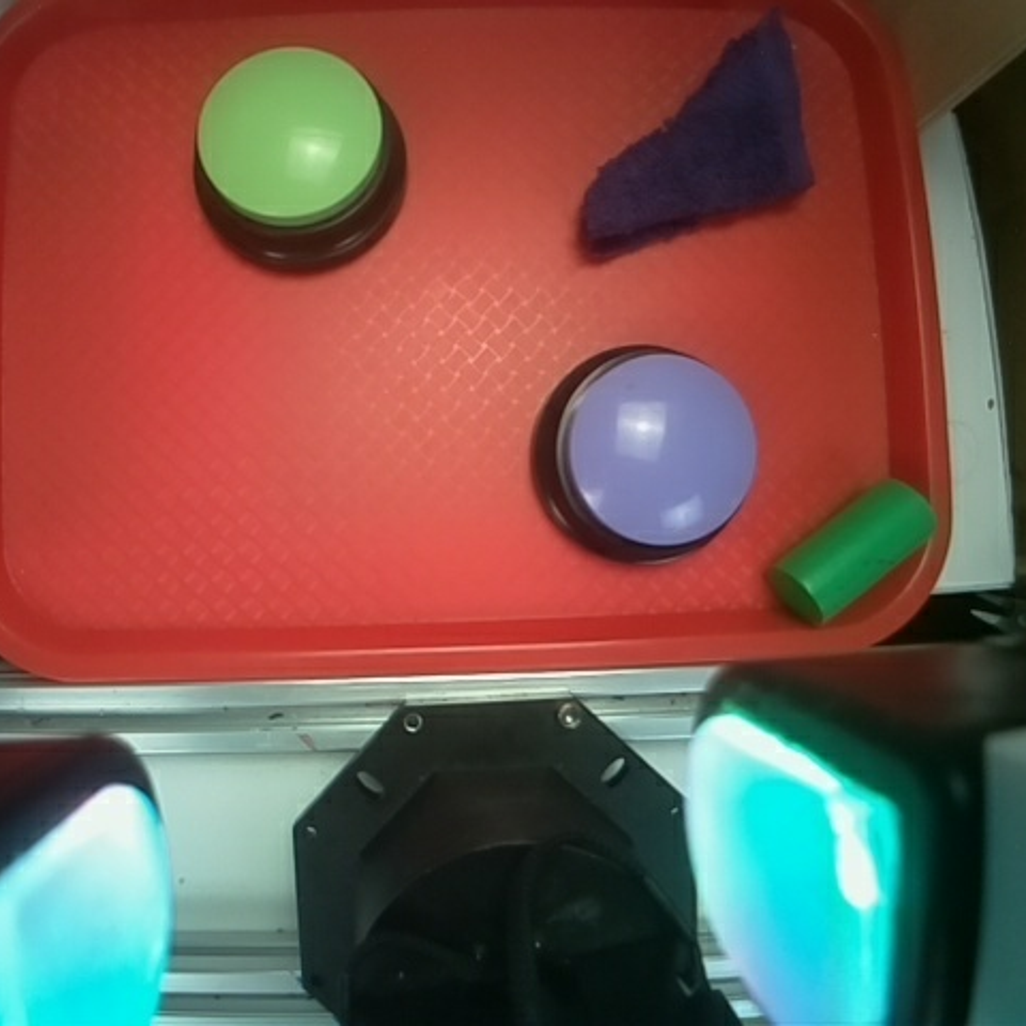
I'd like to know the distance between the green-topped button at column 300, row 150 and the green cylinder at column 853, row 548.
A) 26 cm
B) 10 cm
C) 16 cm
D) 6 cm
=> A
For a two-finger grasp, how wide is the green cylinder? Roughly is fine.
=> 3 cm
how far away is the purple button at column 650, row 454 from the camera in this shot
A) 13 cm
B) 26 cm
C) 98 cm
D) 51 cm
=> B
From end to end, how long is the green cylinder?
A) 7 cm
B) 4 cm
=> A
